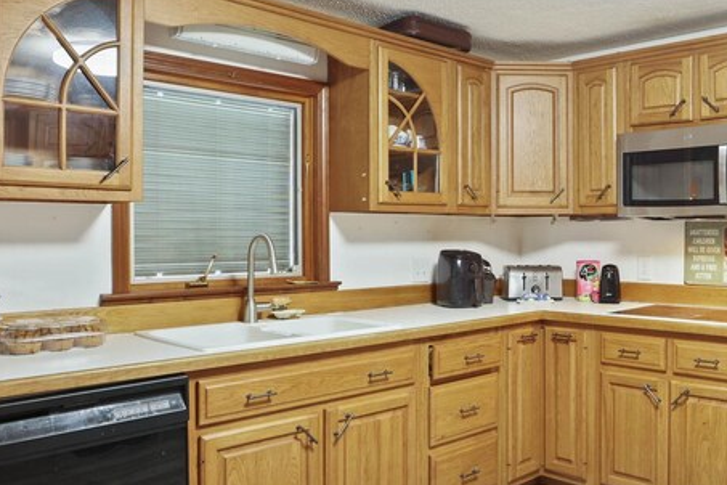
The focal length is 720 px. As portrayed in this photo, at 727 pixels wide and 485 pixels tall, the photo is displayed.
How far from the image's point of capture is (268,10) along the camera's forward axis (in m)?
2.77

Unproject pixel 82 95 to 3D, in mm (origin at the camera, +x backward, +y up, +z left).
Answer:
(-2322, 458, 870)

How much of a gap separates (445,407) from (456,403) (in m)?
0.07

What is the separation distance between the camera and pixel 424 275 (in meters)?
3.74

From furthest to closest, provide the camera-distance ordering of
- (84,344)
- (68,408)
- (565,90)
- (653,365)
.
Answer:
(565,90)
(653,365)
(84,344)
(68,408)

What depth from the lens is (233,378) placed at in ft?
7.68

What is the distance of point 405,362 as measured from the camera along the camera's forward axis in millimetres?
2822

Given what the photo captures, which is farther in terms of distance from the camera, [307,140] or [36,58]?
[307,140]

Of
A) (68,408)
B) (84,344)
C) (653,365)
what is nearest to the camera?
(68,408)

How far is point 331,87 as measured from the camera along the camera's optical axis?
10.9 ft

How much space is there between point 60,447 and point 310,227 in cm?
159

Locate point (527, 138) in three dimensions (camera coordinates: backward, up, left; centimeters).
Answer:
(-363, 53, -84)

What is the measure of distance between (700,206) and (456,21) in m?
1.40

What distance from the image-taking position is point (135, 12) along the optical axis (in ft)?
7.94

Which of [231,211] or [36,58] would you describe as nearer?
[36,58]

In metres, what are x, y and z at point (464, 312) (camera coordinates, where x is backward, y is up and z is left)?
(-3.29, -0.32, -0.46)

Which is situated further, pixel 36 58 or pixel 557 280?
pixel 557 280

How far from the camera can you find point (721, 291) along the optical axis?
3337 millimetres

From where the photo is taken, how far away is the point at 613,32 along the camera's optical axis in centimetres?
353

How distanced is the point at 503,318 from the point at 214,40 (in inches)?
65.6

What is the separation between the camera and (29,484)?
76.3 inches

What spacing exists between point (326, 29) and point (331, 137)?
1.74ft

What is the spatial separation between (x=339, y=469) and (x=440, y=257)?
1.32 m
